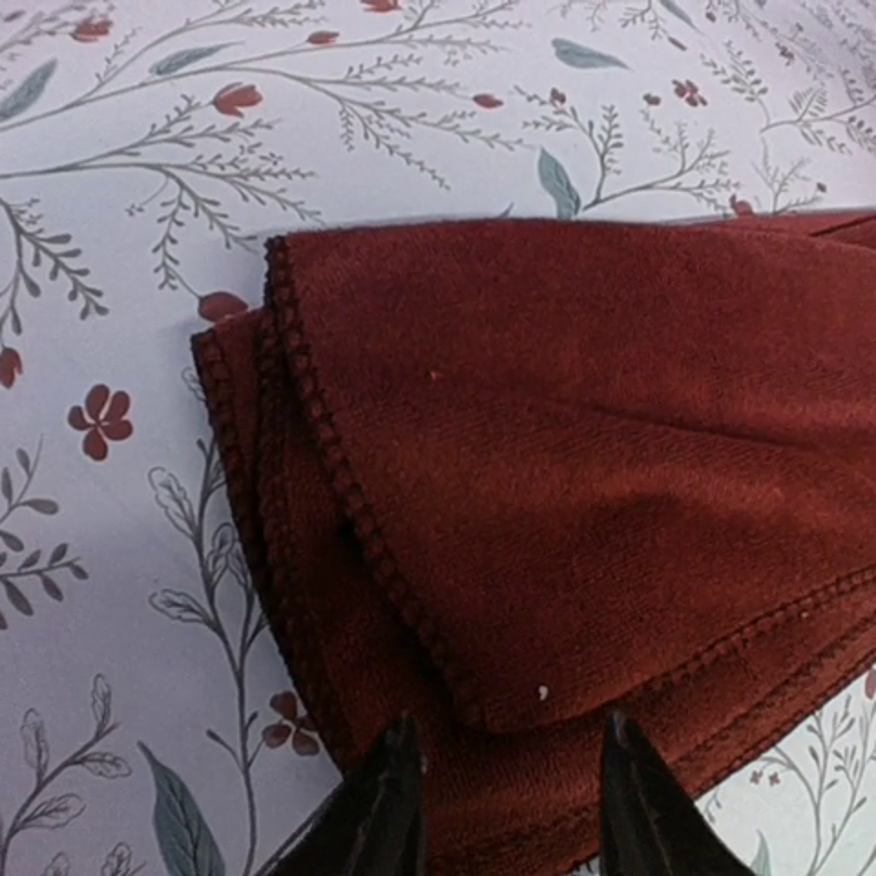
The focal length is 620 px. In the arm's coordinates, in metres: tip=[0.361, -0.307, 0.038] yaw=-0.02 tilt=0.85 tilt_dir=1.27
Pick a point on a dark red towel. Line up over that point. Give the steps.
Dark red towel: at (557, 473)
Going straight down, the gripper lands at: (483, 732)
Offset right in the picture ≈ 0.014 m
Offset up in the picture ≈ 0.051 m
Picture right, in the arm's axes = (cos(yaw), sin(yaw)) = (cos(-0.02), sin(-0.02)) = (1.000, -0.020)
Picture up, in the arm's axes = (-sin(yaw), cos(yaw)) = (0.020, 1.000)
Move = offset right × picture right + offset up × picture up = 0.014 × (1.000, -0.020) + 0.051 × (0.020, 1.000) = (0.015, 0.051) m
Goal = tip + move = (0.361, -0.307) + (0.015, 0.051) = (0.376, -0.256) m
Length of the move = √(0.015² + 0.051²) = 0.053 m
Lined up before moving (within 0.02 m)? 0.053 ≥ 0.02, so no
